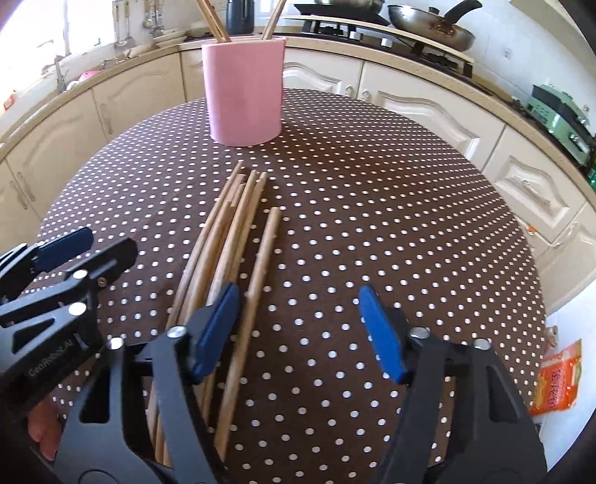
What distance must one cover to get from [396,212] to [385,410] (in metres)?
0.15

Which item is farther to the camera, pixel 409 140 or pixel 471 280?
pixel 409 140

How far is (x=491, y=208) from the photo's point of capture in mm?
196

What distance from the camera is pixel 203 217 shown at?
15.9 centimetres

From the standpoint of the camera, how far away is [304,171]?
200mm

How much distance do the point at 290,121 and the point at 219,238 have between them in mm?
188

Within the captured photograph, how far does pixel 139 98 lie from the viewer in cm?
66.2

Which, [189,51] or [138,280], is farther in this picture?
[189,51]

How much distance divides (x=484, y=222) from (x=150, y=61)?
1.13 meters

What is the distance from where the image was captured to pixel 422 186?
0.20m

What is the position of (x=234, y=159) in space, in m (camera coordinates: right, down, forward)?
(-0.062, -0.066, 0.206)

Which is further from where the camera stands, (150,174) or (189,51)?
(189,51)

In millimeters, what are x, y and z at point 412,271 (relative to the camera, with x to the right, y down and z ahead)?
(76, 29, 141)

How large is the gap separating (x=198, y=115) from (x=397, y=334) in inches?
13.19

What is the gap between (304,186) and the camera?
18.7 centimetres

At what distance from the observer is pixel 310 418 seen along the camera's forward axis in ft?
0.27

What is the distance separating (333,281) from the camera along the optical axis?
134 millimetres

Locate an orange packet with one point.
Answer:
[558,376]

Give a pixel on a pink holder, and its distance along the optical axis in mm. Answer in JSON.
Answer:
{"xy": [244, 93], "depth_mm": 179}
